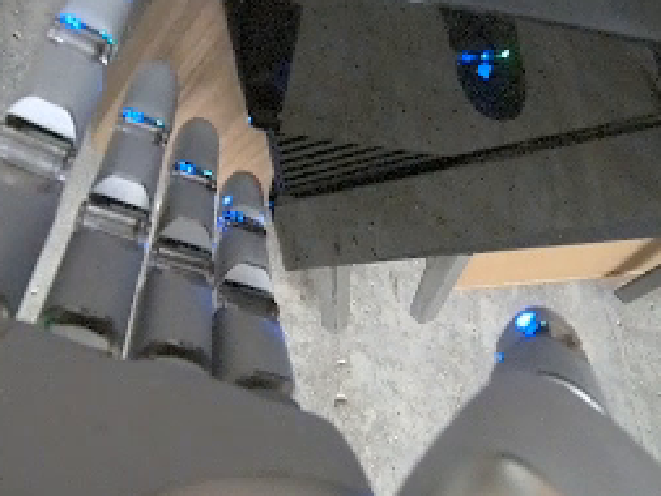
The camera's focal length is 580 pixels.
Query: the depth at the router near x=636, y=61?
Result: around 12.7 cm
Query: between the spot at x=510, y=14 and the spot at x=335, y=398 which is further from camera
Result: the spot at x=335, y=398
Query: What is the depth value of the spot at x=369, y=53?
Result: around 12.2 cm
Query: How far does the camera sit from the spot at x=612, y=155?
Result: around 15.2 cm
